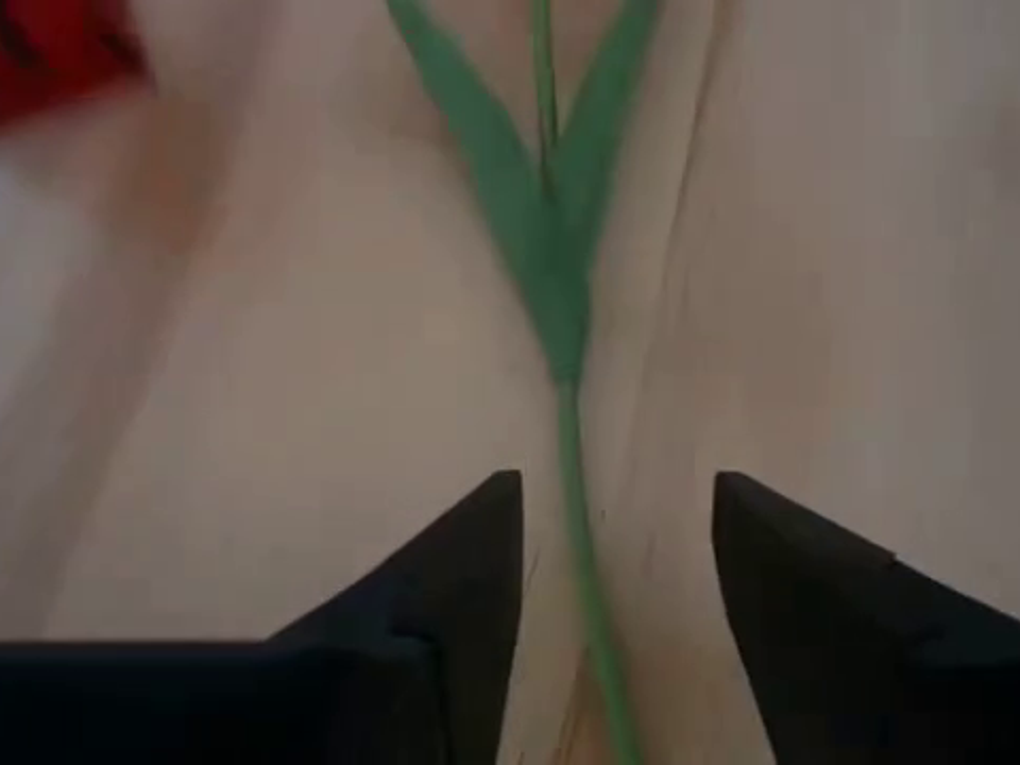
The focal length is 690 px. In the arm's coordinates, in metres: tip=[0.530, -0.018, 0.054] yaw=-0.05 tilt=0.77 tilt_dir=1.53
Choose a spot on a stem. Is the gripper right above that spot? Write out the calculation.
Stem: at (576, 460)
Spot straight below the gripper: (612, 561)
Offset right in the picture ≈ -0.008 m
Offset up in the picture ≈ 0.023 m
Picture right, in the arm's axes = (cos(yaw), sin(yaw)) = (cos(-0.05), sin(-0.05)) = (0.999, -0.050)
Picture up, in the arm's axes = (-sin(yaw), cos(yaw)) = (0.050, 0.999)
Move = offset right × picture right + offset up × picture up = -0.008 × (0.999, -0.050) + 0.023 × (0.050, 0.999) = (-0.007, 0.023) m
New position = tip + move = (0.530, -0.018) + (-0.007, 0.023) = (0.523, 0.005) m
Distance to move = √((-0.007)² + 0.023²) = 0.024 m
Lined up (within 0.02 m)? 0.024 ≥ 0.02, so no
